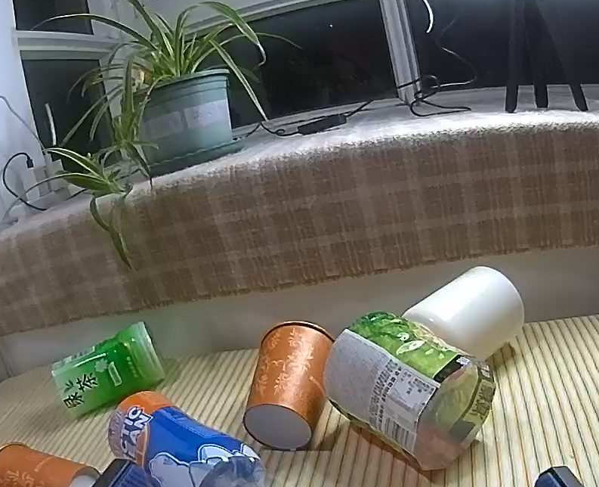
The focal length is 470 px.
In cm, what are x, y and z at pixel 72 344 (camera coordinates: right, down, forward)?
(-30.8, 12.3, 56.1)

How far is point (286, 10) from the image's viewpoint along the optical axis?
3.687 ft

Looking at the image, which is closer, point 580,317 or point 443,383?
point 443,383

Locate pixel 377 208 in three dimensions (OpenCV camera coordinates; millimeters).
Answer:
(73, -34, 437)

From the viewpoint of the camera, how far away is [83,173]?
426 mm

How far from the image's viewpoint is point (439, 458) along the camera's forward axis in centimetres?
26.7

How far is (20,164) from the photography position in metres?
0.72

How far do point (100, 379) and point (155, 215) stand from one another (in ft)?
0.59

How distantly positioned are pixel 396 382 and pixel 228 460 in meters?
0.11

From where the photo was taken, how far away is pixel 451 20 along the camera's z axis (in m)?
1.05

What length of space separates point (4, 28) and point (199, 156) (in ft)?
1.88

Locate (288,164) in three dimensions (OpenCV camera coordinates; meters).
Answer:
(-0.011, -0.075, 0.439)

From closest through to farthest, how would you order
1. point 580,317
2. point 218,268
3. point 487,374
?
point 487,374, point 580,317, point 218,268

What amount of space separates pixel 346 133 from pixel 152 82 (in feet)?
0.80

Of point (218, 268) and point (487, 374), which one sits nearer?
point (487, 374)

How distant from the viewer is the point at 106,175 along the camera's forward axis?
17.00 inches

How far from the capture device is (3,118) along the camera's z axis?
0.71m

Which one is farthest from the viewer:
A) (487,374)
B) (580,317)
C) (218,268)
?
(218,268)

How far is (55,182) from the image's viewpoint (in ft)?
2.43

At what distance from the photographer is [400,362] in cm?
27.7

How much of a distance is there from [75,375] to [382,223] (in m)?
0.34

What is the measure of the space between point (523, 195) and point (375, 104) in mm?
794
